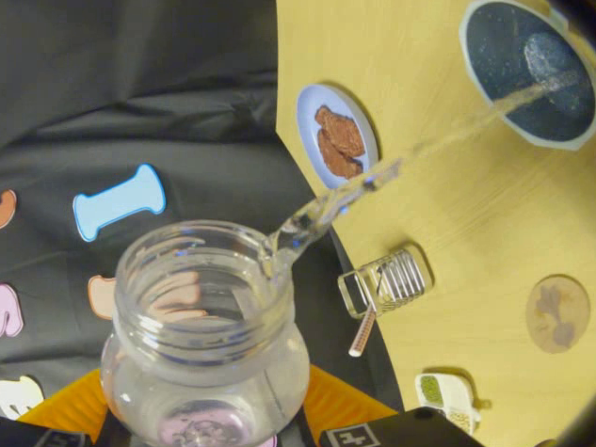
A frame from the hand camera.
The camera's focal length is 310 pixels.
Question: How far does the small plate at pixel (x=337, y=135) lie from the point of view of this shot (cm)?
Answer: 45.0 cm.

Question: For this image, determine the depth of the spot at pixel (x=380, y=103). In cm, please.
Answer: 34.5 cm.

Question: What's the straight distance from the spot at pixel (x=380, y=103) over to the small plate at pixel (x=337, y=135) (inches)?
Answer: 4.5 in.

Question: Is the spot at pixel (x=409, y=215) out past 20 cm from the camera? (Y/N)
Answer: Y.

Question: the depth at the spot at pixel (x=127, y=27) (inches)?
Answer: 23.7 in.

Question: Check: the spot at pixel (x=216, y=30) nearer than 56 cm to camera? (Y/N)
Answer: N.

